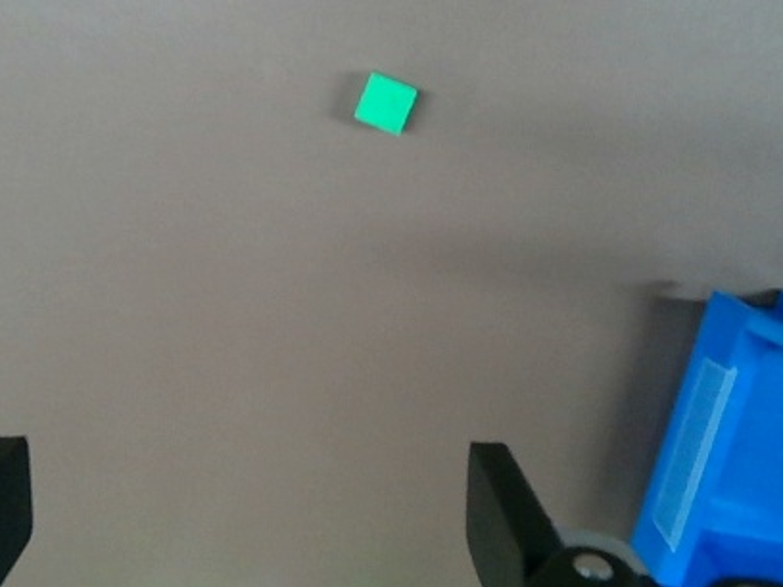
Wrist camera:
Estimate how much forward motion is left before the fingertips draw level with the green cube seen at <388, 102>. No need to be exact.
The green cube seen at <388, 102>: 40cm.
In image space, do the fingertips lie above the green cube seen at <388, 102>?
No.
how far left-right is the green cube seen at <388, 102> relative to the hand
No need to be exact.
It's 8cm to the right.
